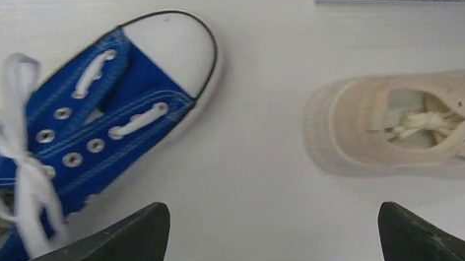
- To keep clear of the blue shoe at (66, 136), which way should the gripper head, left or right, from the camera's view?
- right
- If you had to point to where the blue shoe is, would you point left or right of centre?
- left
